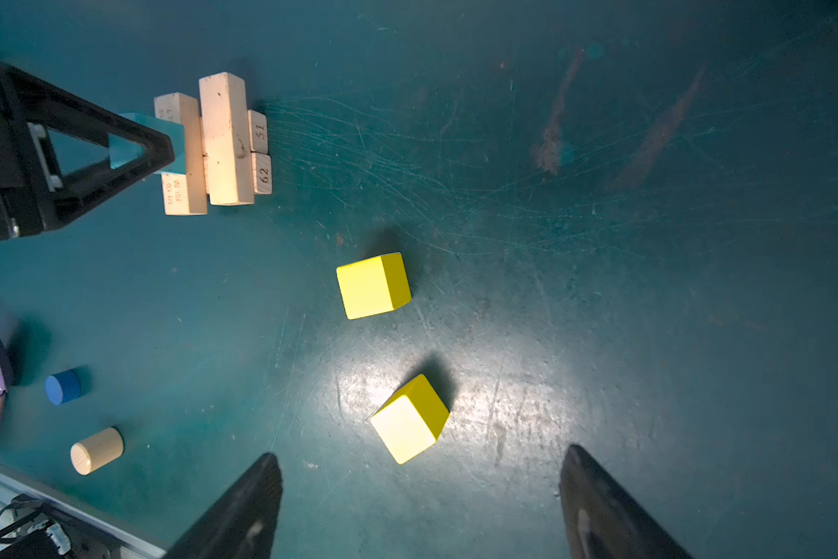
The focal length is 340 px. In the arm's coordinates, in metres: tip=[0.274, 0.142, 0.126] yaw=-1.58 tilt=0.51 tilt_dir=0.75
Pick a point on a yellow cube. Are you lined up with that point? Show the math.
Yellow cube: pixel (410, 418)
Going straight down, the gripper lands at: (480, 343)
Gap right in the image: about -0.034 m
Gap up in the image: about -0.036 m
Image right, in the arm's axes = (cos(yaw), sin(yaw)) = (cos(-1.58), sin(-1.58)) = (-0.009, -1.000)
Image up, in the arm's axes = (-sin(yaw), cos(yaw)) = (1.000, -0.009)
Move = gap right * image right + gap up * image up = -0.034 * (-0.009, -1.000) + (-0.036) * (1.000, -0.009) = (-0.036, 0.034) m
Goal = tip + move = (0.274, 0.142) + (-0.036, 0.034) = (0.238, 0.176) m
Distance to move = sqrt((-0.036)^2 + 0.034^2) = 0.050 m
Lined up (within 0.02 m)? 0.050 >= 0.02, so no
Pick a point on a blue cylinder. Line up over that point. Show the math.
Blue cylinder: pixel (63, 388)
Going straight down, the gripper lands at: (480, 343)
Gap right in the image: about -0.420 m
Gap up in the image: about -0.086 m
Image right, in the arm's axes = (cos(yaw), sin(yaw)) = (cos(-1.58), sin(-1.58)) = (-0.009, -1.000)
Image up, in the arm's axes = (-sin(yaw), cos(yaw)) = (1.000, -0.009)
Move = gap right * image right + gap up * image up = -0.420 * (-0.009, -1.000) + (-0.086) * (1.000, -0.009) = (-0.082, 0.421) m
Goal = tip + move = (0.274, 0.142) + (-0.082, 0.421) = (0.192, 0.563) m
Distance to move = sqrt((-0.082)^2 + 0.421^2) = 0.429 m
Already lined up (within 0.02 m)? 0.429 >= 0.02, so no
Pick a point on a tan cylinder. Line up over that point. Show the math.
Tan cylinder: pixel (93, 452)
Going straight down, the gripper lands at: (480, 343)
Gap right in the image: about -0.359 m
Gap up in the image: about -0.131 m
Image right, in the arm's axes = (cos(yaw), sin(yaw)) = (cos(-1.58), sin(-1.58)) = (-0.009, -1.000)
Image up, in the arm's axes = (-sin(yaw), cos(yaw)) = (1.000, -0.009)
Move = gap right * image right + gap up * image up = -0.359 * (-0.009, -1.000) + (-0.131) * (1.000, -0.009) = (-0.128, 0.360) m
Goal = tip + move = (0.274, 0.142) + (-0.128, 0.360) = (0.146, 0.502) m
Distance to move = sqrt((-0.128)^2 + 0.360^2) = 0.382 m
Already lined up (within 0.02 m)? 0.382 >= 0.02, so no
